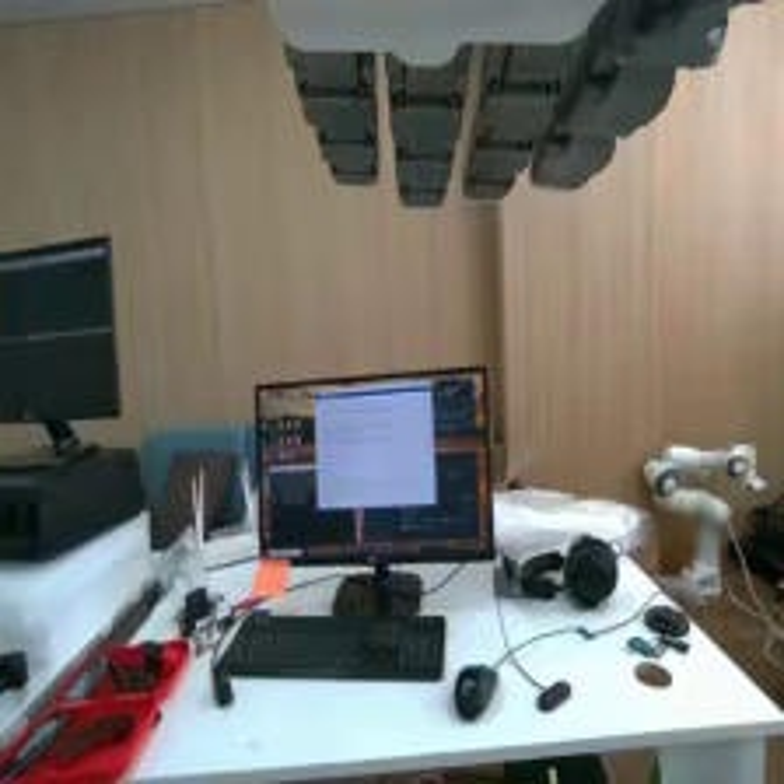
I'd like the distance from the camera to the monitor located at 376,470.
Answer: Around 1.089 meters
